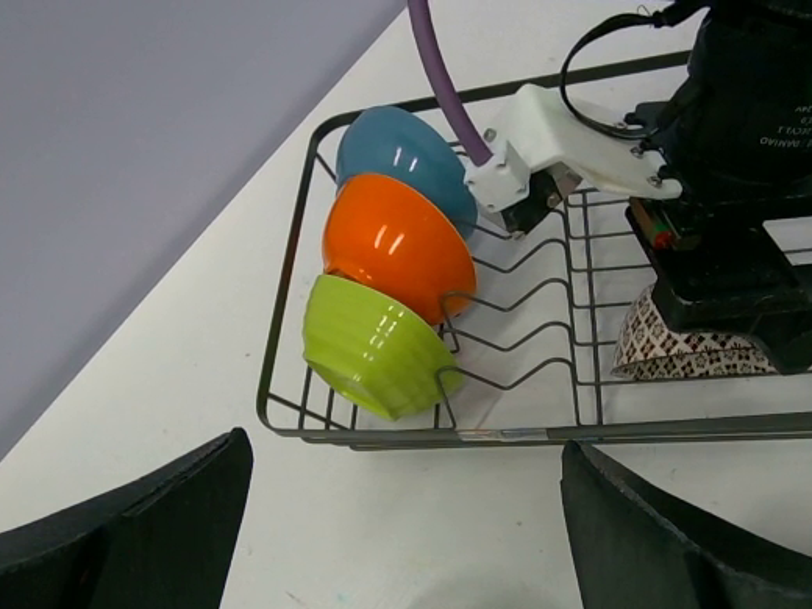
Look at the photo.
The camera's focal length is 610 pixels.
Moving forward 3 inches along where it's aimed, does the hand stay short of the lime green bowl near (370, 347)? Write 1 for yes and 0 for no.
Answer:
1
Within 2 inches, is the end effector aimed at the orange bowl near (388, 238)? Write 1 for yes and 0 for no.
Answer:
0
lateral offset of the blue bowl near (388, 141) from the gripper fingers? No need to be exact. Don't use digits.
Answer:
Left: one inch
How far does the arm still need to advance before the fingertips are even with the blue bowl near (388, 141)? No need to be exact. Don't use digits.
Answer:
Eleven inches
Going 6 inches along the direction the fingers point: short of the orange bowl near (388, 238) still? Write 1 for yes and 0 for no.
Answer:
1
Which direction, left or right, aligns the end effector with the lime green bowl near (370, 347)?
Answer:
Left
